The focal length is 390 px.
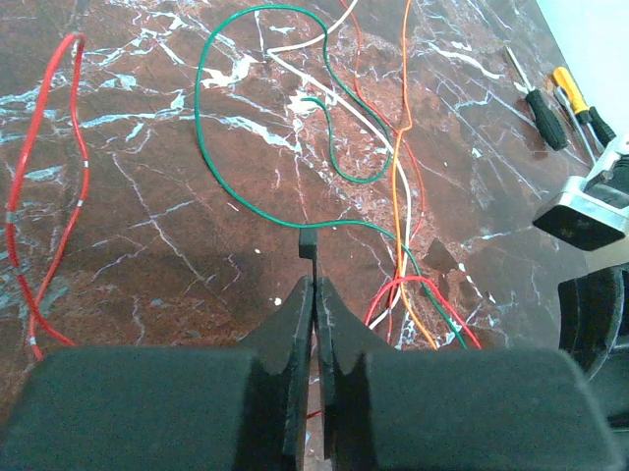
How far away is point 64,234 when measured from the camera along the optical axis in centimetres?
13.7

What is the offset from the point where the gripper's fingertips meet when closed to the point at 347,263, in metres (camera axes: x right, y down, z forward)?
(0.023, -0.004, 0.053)

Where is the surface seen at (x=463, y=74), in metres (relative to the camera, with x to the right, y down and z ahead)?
(0.142, -0.156, 0.366)

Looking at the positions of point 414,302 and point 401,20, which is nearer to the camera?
point 414,302

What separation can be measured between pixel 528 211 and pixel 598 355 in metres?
0.173

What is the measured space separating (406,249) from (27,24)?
0.694ft

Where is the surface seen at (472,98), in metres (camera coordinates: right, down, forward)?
(0.146, -0.129, 0.356)

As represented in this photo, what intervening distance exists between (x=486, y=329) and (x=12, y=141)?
261 millimetres

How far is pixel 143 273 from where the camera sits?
0.482ft

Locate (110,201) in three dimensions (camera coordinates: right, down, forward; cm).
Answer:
(-8.0, -1.4, 15.0)

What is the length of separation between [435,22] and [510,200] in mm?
194

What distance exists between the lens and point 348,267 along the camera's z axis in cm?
20.3

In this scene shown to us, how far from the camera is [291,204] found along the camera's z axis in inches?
7.77

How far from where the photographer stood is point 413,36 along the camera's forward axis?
33.7 cm

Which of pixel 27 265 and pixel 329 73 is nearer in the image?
pixel 27 265

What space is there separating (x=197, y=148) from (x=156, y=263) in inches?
2.34

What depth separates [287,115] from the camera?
219mm

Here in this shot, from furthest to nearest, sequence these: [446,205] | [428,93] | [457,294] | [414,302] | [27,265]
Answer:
[428,93]
[446,205]
[457,294]
[414,302]
[27,265]

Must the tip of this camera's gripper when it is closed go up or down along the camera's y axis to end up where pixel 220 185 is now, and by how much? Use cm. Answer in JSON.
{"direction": "up", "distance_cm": 4.2}

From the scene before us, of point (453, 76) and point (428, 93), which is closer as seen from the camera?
point (428, 93)

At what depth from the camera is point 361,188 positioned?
23.0 centimetres

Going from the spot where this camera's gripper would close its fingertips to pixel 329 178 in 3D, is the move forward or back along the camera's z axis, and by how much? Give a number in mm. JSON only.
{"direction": "forward", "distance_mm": 69}

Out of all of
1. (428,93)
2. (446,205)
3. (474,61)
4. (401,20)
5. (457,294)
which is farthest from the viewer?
(474,61)

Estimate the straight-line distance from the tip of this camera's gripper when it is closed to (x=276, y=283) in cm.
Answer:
2.9

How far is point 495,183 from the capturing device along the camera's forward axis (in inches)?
12.63

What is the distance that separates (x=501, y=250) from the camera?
0.289 meters

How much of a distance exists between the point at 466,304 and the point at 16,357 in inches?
8.93
